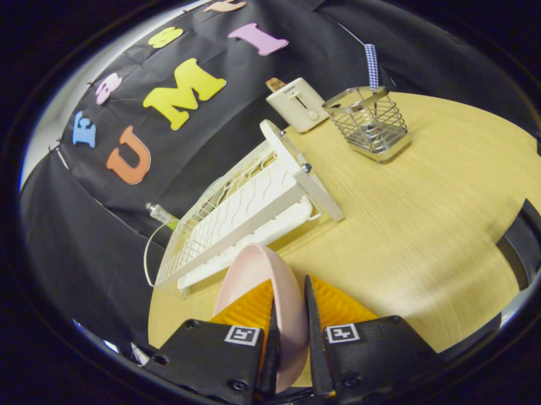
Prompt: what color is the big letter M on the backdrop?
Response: yellow

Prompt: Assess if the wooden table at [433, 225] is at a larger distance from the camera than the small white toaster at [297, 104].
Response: no

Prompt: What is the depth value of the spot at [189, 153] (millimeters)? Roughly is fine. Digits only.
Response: 782

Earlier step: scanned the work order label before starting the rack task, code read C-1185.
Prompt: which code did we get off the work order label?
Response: The work order label read C-1185.

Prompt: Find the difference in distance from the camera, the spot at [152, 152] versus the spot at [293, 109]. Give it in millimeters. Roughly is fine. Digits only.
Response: 330

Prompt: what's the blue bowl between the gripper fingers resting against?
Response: the bowl is pink, not blue

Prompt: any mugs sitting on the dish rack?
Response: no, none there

